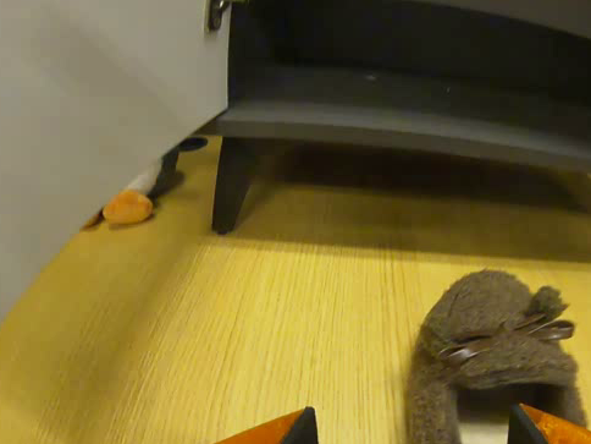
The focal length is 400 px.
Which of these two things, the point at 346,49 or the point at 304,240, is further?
the point at 346,49

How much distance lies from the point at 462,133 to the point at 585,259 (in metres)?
0.187

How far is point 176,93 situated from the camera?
0.752ft

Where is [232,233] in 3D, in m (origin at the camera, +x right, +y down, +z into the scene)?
(-0.057, 0.010, 0.346)

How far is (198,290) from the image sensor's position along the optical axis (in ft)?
0.940

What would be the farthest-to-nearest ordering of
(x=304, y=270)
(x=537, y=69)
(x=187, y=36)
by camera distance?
1. (x=537, y=69)
2. (x=304, y=270)
3. (x=187, y=36)

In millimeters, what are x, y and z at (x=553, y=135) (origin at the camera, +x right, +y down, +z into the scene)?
(207, -88, 264)

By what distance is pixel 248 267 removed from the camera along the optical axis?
0.308 meters

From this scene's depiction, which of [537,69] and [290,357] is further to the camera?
[537,69]

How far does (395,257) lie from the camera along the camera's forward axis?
31.2 cm

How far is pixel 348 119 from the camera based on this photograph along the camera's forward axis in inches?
11.15

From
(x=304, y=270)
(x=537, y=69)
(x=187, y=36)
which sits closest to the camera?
(x=187, y=36)

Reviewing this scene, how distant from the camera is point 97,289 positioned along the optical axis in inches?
11.35

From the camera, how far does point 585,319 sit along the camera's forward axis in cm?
22.6

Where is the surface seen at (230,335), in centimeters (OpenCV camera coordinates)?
(-4.7, 8.3, 24.9)

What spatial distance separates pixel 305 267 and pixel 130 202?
178 mm

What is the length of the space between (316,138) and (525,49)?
35.7 centimetres

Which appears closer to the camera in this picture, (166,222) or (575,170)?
(575,170)

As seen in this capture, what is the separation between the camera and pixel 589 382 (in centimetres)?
17.9

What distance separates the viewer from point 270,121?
0.281m

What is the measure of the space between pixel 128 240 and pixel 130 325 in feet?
0.357

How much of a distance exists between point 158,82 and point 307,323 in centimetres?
19.6

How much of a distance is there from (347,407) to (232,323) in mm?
101
